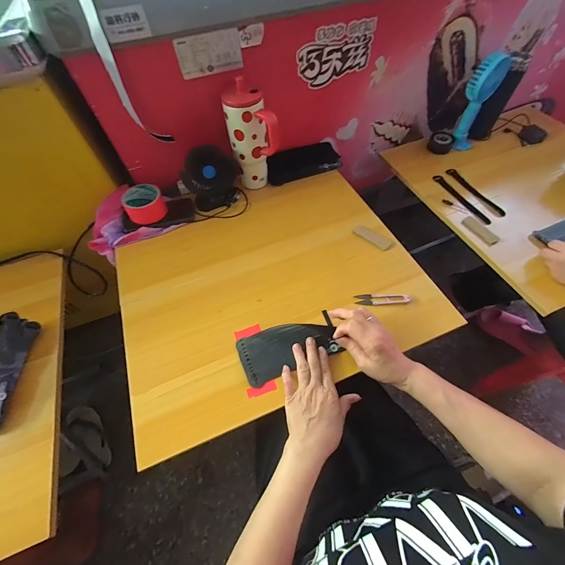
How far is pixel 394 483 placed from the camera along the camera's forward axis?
0.44 metres

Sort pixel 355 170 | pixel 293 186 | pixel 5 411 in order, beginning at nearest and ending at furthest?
pixel 5 411, pixel 293 186, pixel 355 170

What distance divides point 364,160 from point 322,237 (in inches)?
15.72

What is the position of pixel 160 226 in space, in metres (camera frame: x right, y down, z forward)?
(-0.295, -0.136, 0.668)

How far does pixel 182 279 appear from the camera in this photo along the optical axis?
637 mm

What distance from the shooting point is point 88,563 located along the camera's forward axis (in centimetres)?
76.2

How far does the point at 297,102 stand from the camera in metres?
0.66

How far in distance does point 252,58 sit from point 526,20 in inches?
28.29

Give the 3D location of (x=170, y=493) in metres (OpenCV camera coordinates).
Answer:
(-0.343, 0.648, 0.848)

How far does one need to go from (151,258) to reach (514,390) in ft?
3.92

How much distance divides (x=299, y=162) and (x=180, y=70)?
0.50m

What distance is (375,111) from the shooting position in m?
0.78

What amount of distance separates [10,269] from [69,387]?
0.43m

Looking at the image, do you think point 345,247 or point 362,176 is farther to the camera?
point 362,176

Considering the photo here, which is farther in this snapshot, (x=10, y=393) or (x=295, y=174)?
(x=295, y=174)

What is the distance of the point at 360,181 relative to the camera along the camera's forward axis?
0.95 meters

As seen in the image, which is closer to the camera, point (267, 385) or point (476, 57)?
point (267, 385)

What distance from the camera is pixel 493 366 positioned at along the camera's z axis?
0.96 m

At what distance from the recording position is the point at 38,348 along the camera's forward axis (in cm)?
57.7

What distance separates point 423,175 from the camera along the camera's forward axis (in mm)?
780

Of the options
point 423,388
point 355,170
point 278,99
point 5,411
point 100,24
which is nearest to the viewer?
point 423,388

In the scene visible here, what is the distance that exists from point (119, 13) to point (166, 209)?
0.34 meters

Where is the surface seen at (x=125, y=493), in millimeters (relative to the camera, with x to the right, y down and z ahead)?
(-484, 650, 850)
